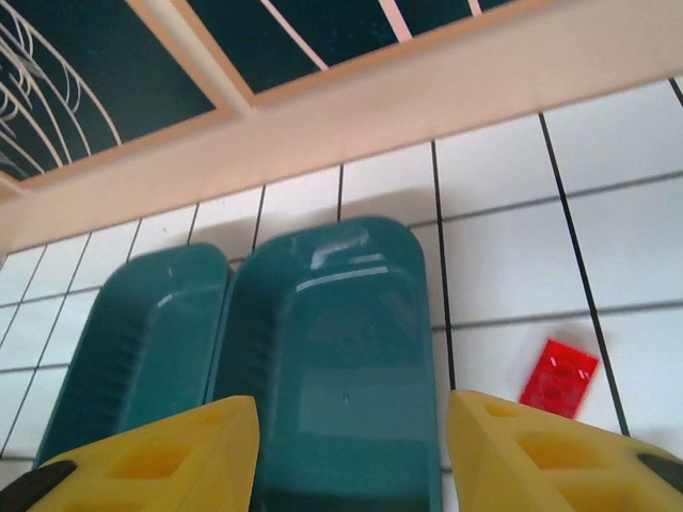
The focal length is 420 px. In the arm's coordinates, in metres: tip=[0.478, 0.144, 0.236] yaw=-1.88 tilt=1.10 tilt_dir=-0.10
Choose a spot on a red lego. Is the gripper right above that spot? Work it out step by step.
Red lego: at (560, 378)
Going straight down, the gripper lands at: (490, 496)
Gap right in the picture ≈ 0.057 m
Gap up in the picture ≈ 0.060 m
Picture right, in the arm's axes = (cos(yaw), sin(yaw)) = (cos(-1.88), sin(-1.88)) = (-0.304, -0.953)
Picture up, in the arm's axes = (-sin(yaw), cos(yaw)) = (0.953, -0.304)
Move = gap right × picture right + gap up × picture up = 0.057 × (-0.304, -0.953) + 0.060 × (0.953, -0.304) = (0.040, -0.073) m
New position = tip + move = (0.478, 0.144) + (0.040, -0.073) = (0.518, 0.071) m
Distance to move = √(0.040² + (-0.073)²) = 0.083 m
Lined up (within 0.02 m)? 0.083 ≥ 0.02, so no
